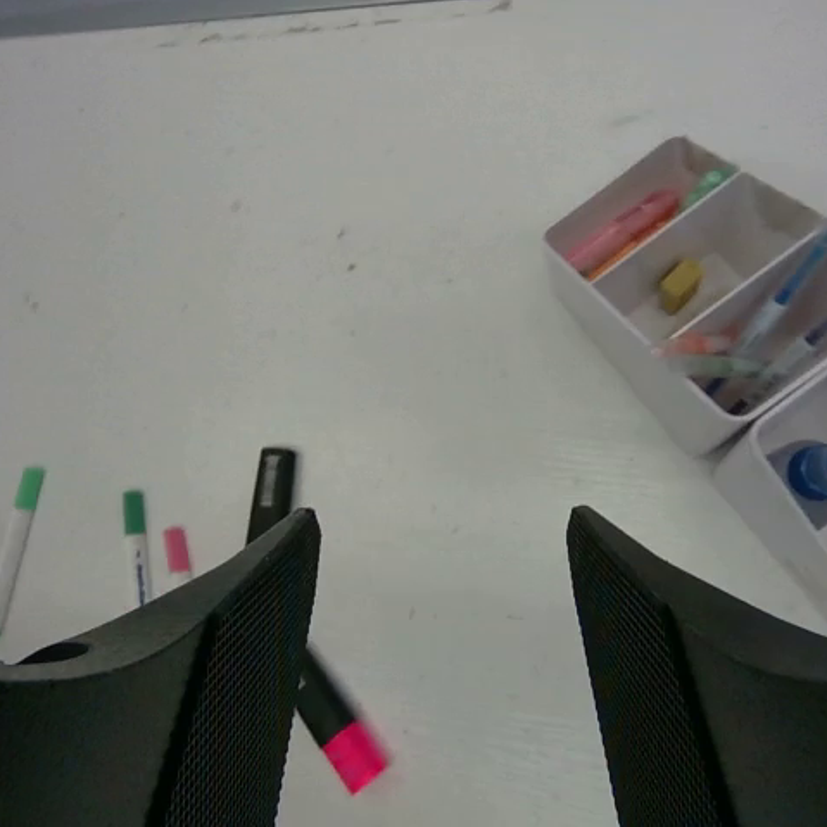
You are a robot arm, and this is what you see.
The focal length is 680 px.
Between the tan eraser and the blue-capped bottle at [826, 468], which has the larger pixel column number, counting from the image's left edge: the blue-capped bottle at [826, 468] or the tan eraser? the blue-capped bottle
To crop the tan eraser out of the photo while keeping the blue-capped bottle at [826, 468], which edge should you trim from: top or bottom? top
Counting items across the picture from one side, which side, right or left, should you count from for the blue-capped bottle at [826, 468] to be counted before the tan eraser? right
